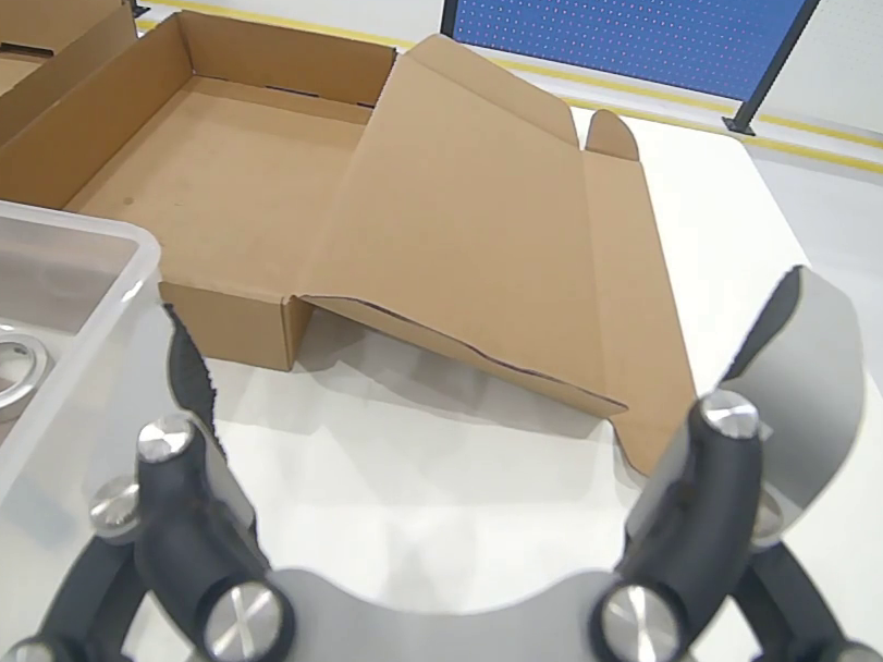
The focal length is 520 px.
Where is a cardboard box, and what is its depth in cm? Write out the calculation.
Location: (451, 219)
Edge pixels: (37, 120), (670, 287)
Size in pixels = sqrt((670 - 37)^2 + (287 - 120)^2) = 655 px
Actual size ≈ 47.9 cm
Distance from the camera = focal length * actual size / size in pixels = 520 * 47.9 / 655 = 38.0 cm
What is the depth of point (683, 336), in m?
0.380
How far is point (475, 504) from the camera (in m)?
0.278
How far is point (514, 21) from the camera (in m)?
2.313
